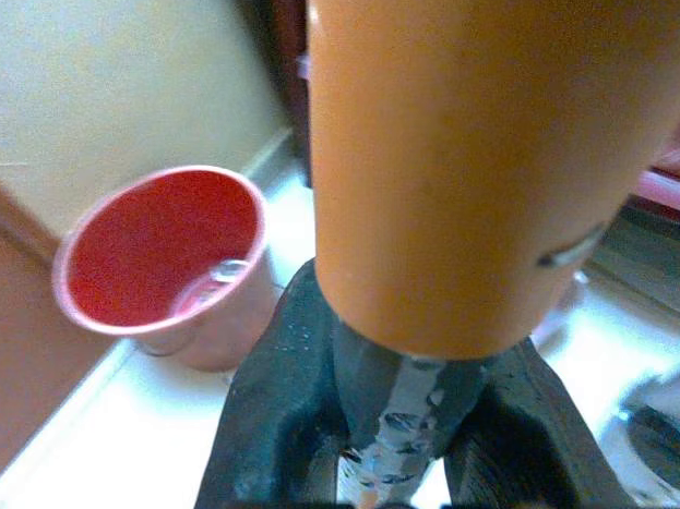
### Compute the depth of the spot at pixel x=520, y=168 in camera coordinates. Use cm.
4.6 cm

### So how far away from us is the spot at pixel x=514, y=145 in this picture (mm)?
44 mm

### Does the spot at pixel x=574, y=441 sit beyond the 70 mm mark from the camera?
Nope

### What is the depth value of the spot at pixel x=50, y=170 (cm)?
59.6 cm

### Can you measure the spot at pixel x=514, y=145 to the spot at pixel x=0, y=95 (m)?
0.640 m

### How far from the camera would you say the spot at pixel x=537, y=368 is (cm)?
6.4 cm

